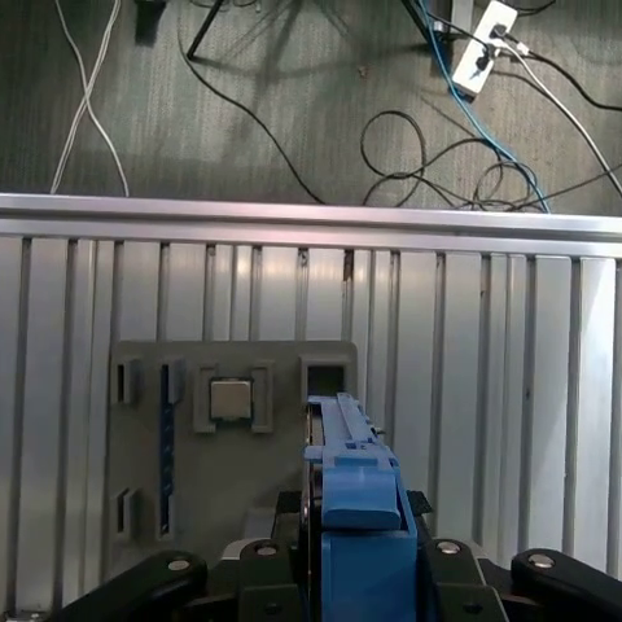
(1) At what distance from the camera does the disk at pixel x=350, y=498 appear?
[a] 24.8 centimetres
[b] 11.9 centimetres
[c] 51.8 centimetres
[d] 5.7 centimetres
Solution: b
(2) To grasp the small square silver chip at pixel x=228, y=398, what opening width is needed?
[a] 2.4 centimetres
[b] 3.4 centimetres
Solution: b
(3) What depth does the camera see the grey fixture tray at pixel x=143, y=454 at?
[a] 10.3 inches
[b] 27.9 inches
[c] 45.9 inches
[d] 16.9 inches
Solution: d
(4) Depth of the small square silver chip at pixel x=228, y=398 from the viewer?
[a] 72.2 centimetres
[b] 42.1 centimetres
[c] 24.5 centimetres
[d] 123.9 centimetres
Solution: b
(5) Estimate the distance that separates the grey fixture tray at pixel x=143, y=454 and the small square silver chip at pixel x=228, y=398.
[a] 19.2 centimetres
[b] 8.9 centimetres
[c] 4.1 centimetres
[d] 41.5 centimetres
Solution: b
